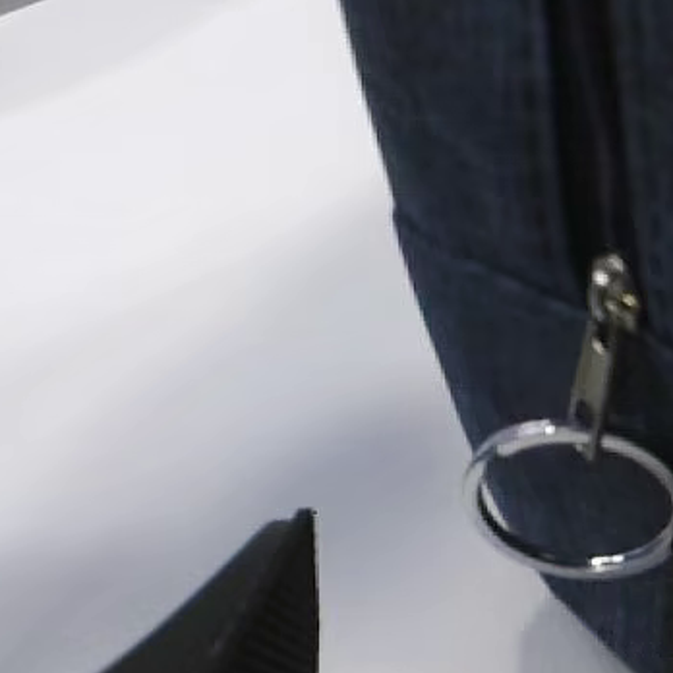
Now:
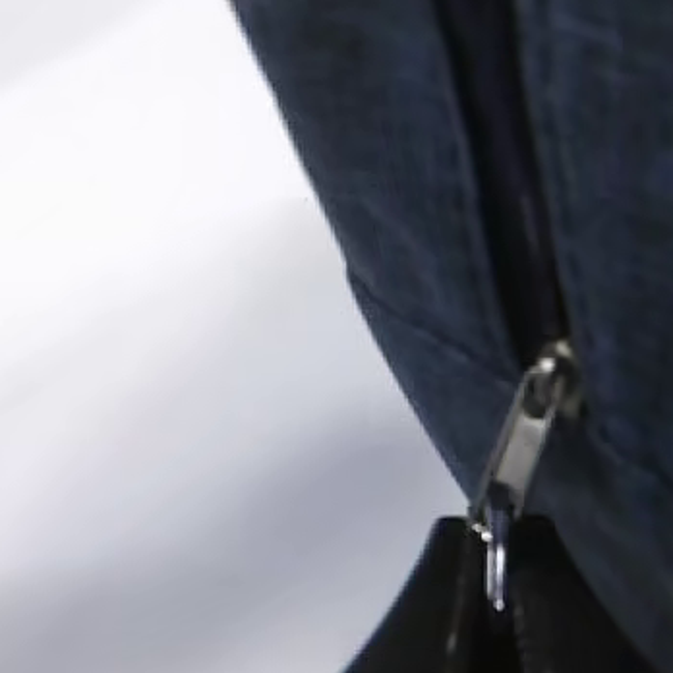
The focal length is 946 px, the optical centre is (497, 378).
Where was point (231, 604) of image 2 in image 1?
hidden
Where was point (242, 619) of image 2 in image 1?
hidden
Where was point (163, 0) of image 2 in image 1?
[195, 30]
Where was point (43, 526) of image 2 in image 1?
[42, 497]
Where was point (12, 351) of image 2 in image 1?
[22, 333]
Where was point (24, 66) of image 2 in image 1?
[53, 81]
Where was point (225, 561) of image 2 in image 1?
[229, 535]
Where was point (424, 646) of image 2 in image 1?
on the gripper
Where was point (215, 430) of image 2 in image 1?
[226, 412]
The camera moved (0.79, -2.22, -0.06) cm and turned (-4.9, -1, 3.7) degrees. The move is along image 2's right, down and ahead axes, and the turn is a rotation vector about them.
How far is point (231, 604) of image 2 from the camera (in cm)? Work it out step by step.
In image 1: hidden, so can't triangulate
Depth by eye: about 21.7 cm
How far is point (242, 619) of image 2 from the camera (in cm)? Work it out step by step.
In image 1: hidden, so can't triangulate
Depth by eye: about 21.3 cm
